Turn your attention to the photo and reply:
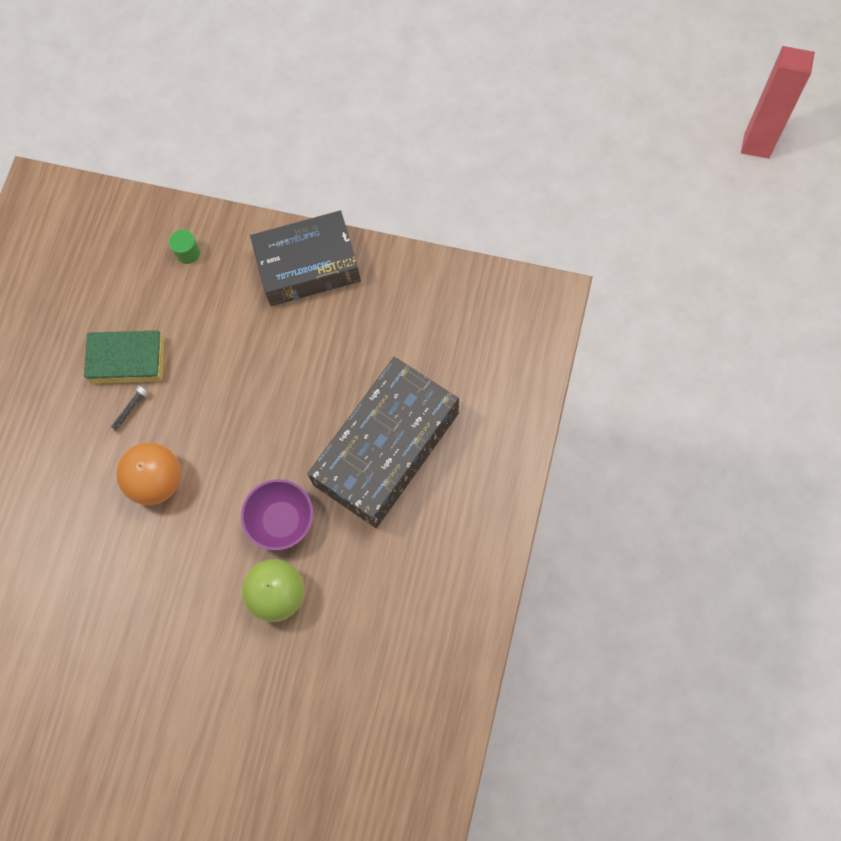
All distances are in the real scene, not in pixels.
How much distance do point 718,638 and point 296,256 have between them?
1.22 meters

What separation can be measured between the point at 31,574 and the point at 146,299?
36.9 cm

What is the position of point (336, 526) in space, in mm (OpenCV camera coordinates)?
(-99, 125, 1343)

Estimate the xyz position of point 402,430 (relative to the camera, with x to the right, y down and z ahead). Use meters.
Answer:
(-0.021, 0.011, 1.312)

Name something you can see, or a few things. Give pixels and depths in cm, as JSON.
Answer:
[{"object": "sponge", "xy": [124, 357], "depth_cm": 139.0}, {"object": "box", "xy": [305, 258], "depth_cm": 140.1}]

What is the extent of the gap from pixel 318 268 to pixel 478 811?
1167 millimetres

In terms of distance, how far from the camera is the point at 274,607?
4.130 ft

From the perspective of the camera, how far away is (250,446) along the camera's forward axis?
1.38 metres

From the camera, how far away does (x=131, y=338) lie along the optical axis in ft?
4.58

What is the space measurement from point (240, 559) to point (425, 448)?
256mm

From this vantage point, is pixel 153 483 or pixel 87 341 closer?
pixel 153 483

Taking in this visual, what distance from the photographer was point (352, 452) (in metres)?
1.31

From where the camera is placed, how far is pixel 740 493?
2.25 metres

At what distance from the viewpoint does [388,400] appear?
52.10 inches

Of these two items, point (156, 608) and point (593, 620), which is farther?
point (593, 620)

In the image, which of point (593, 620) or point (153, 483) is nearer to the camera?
point (153, 483)

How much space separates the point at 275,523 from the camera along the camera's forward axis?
1.34m

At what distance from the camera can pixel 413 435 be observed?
1.31m
